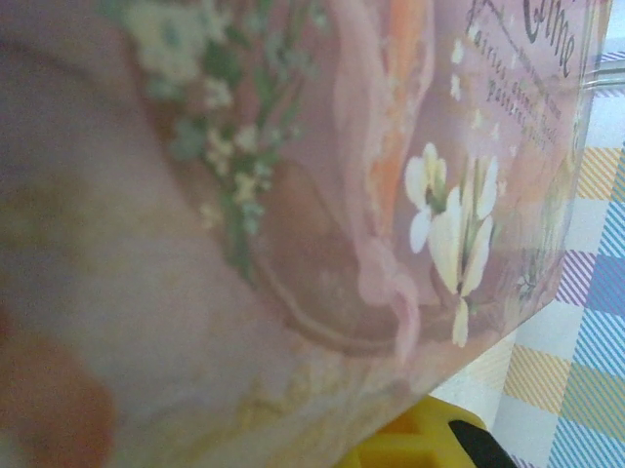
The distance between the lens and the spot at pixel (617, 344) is 57.2 cm.
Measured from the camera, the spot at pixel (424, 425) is 6.1 cm away.
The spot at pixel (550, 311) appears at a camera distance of 63.1 cm.
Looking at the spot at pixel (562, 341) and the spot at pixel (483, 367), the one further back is the spot at pixel (562, 341).
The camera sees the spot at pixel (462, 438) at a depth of 5.8 cm.
